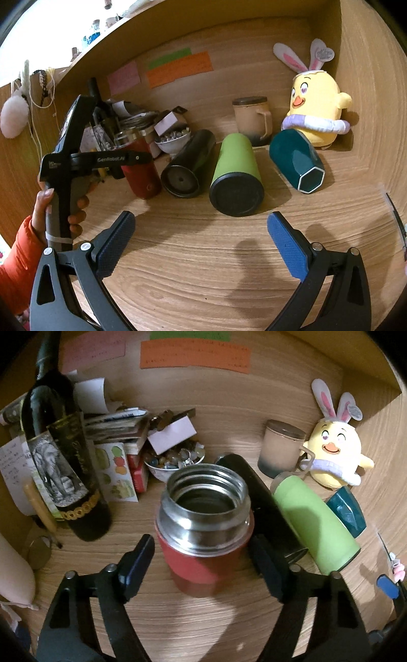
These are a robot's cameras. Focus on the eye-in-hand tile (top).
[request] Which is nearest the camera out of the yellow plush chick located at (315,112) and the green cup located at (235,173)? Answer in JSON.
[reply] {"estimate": "green cup"}
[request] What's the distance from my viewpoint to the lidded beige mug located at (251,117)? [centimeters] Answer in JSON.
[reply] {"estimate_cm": 33.0}
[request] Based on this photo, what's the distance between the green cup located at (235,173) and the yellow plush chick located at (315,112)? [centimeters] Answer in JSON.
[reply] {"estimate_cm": 22.4}
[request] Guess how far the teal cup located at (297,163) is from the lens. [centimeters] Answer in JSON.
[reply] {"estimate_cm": 17.9}
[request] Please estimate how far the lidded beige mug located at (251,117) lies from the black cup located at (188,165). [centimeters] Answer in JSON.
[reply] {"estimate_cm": 19.7}
